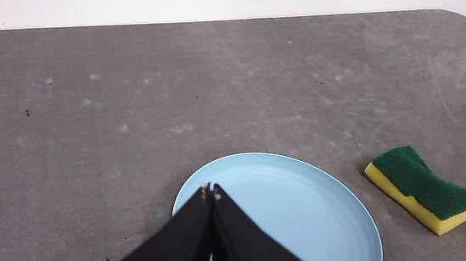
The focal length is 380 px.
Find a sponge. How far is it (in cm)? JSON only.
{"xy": [422, 187], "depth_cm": 43.4}
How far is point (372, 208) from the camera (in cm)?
44.3
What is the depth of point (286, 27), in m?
0.860
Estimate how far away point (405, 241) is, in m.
0.409
